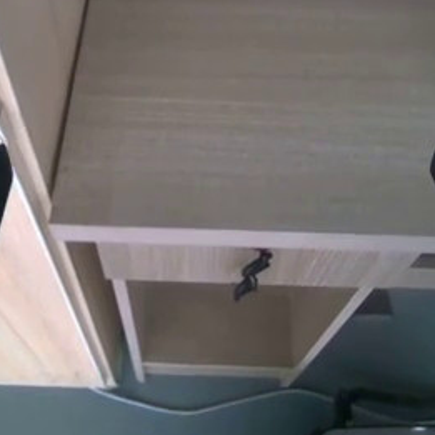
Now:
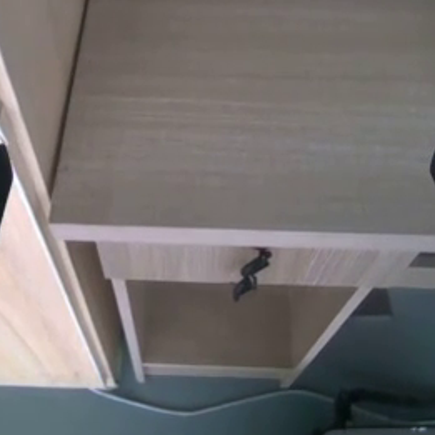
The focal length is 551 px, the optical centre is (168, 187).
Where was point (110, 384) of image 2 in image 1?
[111, 383]
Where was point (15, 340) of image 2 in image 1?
[16, 340]
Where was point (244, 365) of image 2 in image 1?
[244, 365]
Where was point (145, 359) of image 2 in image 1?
[146, 358]
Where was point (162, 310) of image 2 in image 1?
[162, 310]
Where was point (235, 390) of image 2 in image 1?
[236, 390]
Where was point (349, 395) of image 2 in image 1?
[349, 395]
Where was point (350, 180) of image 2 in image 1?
[352, 181]
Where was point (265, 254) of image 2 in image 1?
[266, 255]
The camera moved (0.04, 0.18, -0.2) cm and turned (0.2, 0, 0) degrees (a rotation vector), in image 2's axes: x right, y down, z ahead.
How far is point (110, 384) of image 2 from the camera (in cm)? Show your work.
Match in image 1: (111, 383)
Lens distortion: small
With the camera's turn undone = (111, 383) rotated by (-0.2, 0, 0) degrees = (111, 385)
Parallax in x = 111 - 110 = 1 px, too small to triangulate
Estimated depth: about 101.3 cm
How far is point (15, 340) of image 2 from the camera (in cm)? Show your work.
Match in image 1: (16, 340)
Lens distortion: small
With the camera's turn undone = (16, 340) rotated by (-0.2, 0, 0) degrees = (16, 342)
Parallax in y = 342 - 340 = 2 px, too small to triangulate
Estimated depth: about 75.8 cm
